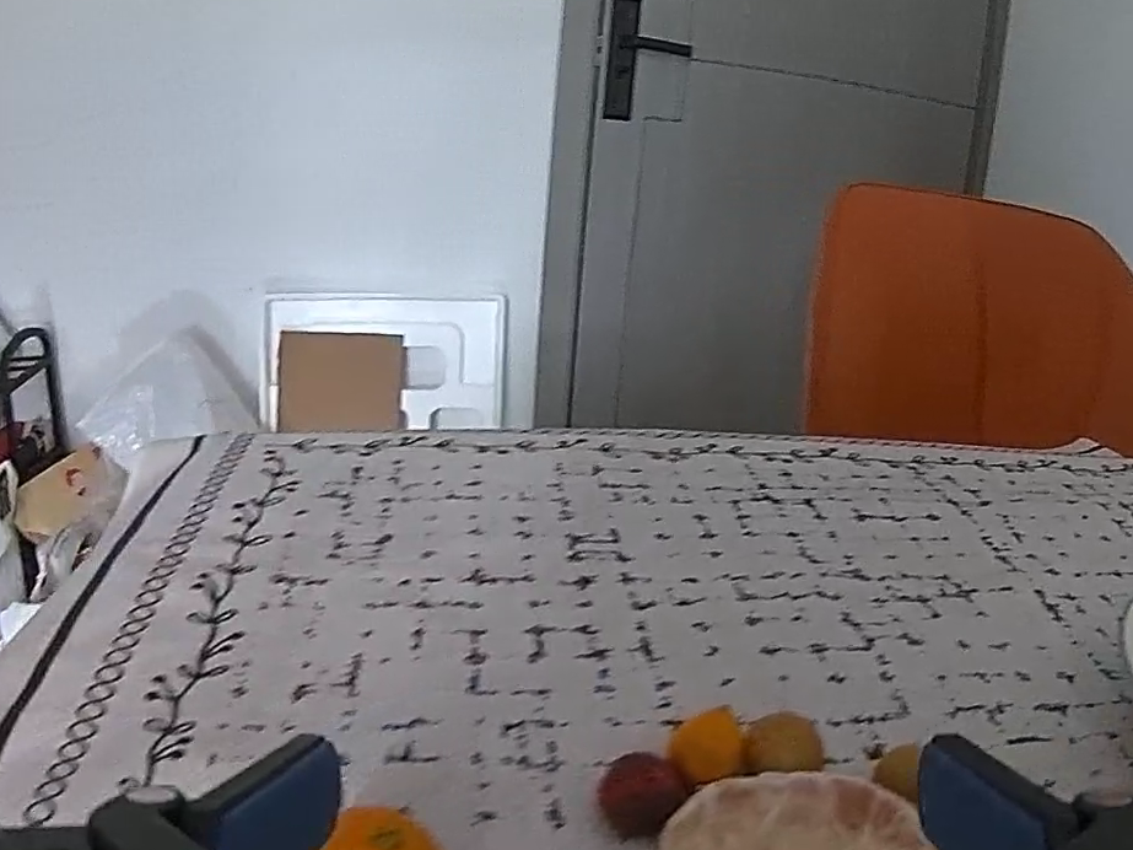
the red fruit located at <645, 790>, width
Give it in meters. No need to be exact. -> 0.02 m
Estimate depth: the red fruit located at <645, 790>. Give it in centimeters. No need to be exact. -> 26 cm
